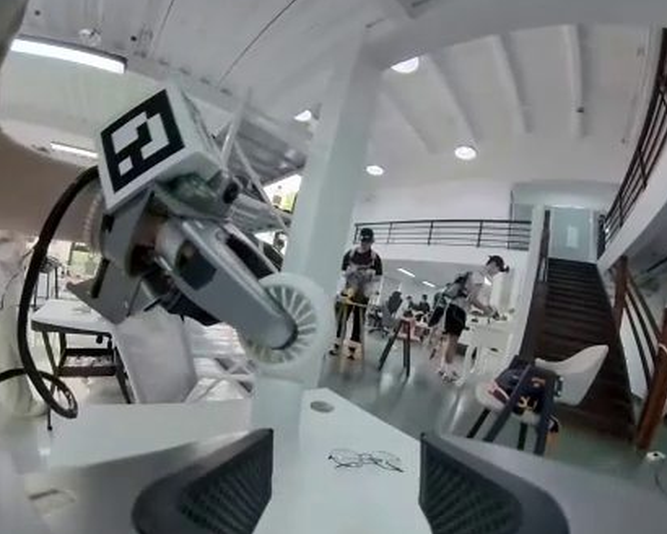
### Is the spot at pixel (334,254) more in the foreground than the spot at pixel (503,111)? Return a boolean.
True

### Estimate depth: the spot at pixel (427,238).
695cm

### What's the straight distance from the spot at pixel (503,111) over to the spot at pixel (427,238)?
393cm

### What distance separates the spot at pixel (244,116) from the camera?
120cm

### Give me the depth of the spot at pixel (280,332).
15cm

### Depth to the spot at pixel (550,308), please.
319cm

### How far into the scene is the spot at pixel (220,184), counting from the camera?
18cm

